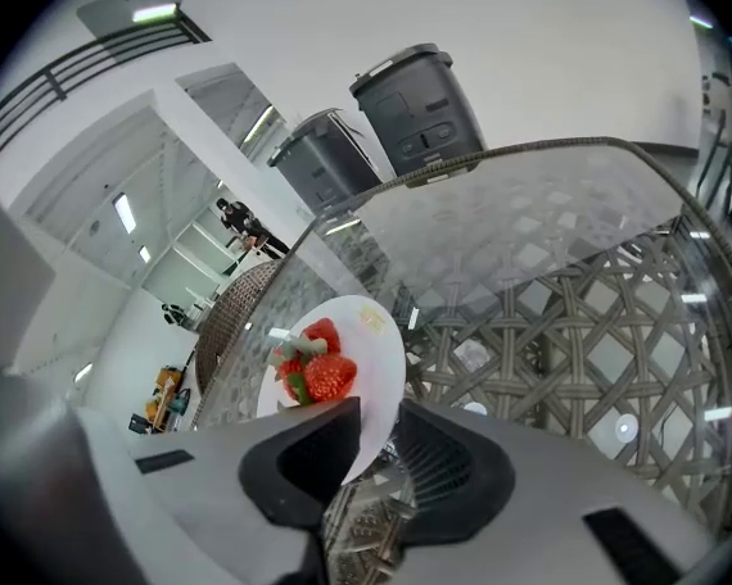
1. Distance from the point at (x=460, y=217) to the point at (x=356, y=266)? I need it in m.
0.129 metres
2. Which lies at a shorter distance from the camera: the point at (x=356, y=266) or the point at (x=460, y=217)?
The point at (x=460, y=217)
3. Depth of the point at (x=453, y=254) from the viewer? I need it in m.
0.159 metres
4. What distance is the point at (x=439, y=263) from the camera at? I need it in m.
0.162 metres
